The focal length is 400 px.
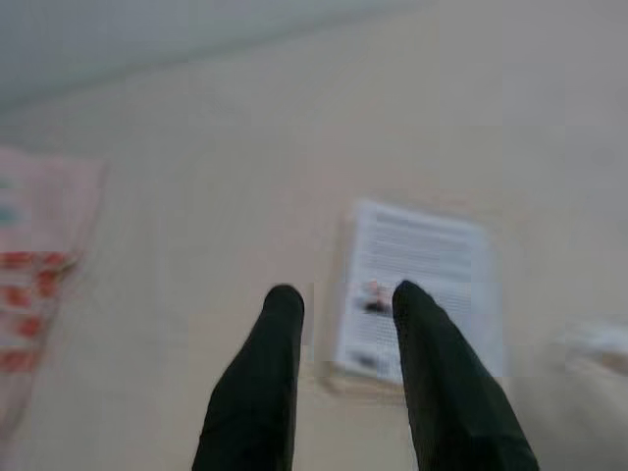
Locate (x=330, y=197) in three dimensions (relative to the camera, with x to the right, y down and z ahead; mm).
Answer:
(17, -49, 525)

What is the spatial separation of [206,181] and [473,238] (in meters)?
0.368

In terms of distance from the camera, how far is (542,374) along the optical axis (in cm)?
36.1

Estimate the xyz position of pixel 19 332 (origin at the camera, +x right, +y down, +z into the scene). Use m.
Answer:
(-0.311, 0.101, 0.417)

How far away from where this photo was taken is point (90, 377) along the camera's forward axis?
0.417m

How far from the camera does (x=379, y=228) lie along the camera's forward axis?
0.441m

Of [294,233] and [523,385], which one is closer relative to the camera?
[523,385]

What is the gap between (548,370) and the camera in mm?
363

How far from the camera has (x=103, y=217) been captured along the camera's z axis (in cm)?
56.2

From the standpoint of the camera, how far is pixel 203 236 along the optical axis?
0.512m

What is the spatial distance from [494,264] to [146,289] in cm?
39.8

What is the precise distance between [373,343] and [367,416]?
2.59 inches

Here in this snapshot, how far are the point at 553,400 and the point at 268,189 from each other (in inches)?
15.63

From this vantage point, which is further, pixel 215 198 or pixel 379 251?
pixel 215 198

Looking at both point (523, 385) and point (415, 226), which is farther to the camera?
point (415, 226)

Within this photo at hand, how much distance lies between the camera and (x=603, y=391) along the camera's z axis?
0.348 meters

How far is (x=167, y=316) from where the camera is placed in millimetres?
448

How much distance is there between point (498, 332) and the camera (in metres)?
0.375

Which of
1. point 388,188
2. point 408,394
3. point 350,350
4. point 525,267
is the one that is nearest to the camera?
point 408,394

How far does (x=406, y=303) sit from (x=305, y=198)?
441mm

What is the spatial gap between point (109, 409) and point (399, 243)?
1.106ft

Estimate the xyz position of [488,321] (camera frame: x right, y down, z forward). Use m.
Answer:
(0.162, 0.081, 0.377)

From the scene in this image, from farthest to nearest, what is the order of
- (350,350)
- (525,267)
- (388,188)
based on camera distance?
(388,188) > (525,267) > (350,350)
